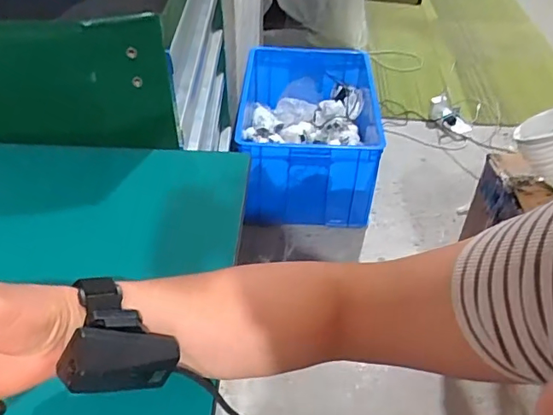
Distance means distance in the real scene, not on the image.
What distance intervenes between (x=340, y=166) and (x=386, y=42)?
1118mm

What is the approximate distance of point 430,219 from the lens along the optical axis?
1568mm

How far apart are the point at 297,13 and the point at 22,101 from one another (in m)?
1.923

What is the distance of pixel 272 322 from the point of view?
377mm

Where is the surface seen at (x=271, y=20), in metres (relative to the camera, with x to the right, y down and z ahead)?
(-0.021, -0.837, 2.307)

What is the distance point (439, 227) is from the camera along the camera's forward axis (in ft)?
5.111

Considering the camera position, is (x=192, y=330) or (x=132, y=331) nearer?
(x=132, y=331)

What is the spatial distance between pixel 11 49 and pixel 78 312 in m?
0.360

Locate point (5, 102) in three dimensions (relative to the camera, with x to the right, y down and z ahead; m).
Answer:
(-0.319, -0.123, 0.607)

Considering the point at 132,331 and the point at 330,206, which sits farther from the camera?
the point at 330,206

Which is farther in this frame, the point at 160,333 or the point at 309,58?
the point at 309,58

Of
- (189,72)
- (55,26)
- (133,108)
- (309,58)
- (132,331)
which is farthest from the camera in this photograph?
(309,58)

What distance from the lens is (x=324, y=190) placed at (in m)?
1.494

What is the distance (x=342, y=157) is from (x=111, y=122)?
2.744ft

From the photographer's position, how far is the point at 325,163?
140.9 centimetres

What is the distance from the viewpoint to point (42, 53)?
0.555 m

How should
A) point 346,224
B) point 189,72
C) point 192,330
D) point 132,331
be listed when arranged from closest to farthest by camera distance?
point 132,331 → point 192,330 → point 189,72 → point 346,224

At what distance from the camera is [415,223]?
155.1cm

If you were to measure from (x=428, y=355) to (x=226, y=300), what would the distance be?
0.490 feet

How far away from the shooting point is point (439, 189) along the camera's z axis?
66.01 inches

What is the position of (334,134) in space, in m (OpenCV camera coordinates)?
(0.180, -0.228, 1.610)

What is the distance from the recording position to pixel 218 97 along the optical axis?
130.9 cm

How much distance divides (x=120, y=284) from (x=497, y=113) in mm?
1950
